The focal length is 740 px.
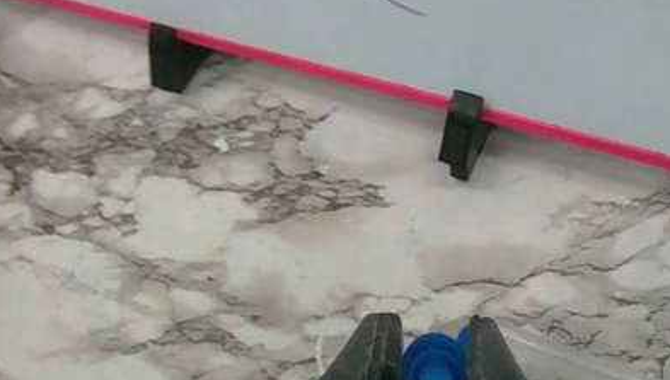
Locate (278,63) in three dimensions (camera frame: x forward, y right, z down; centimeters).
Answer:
(35.4, -2.4, -5.7)

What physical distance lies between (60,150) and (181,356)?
132 millimetres

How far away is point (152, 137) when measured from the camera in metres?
0.389

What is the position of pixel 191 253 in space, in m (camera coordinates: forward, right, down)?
(0.357, -0.064, 0.030)

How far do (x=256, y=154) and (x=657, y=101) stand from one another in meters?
0.188

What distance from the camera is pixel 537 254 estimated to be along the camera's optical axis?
30.7 centimetres

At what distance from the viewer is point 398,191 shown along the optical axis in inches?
13.31

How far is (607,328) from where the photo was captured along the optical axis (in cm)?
28.7

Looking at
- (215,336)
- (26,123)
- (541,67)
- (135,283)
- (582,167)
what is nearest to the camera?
(541,67)

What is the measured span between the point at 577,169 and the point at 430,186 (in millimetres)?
66

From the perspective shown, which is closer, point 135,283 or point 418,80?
point 418,80

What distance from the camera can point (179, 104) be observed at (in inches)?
15.41

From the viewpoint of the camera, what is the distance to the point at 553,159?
0.321 metres

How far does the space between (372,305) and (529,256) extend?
71mm

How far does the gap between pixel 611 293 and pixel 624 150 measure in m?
0.060

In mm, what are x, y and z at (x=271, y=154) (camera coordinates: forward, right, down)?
(365, -28, -17)

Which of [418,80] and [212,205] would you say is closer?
[418,80]

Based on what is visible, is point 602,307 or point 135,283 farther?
point 135,283

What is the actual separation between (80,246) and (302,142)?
0.384 feet

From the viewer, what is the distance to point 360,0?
31.7 centimetres

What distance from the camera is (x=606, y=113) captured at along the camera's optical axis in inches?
10.96

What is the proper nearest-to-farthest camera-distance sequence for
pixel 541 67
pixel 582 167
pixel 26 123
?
pixel 541 67 → pixel 582 167 → pixel 26 123

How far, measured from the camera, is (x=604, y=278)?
295 millimetres
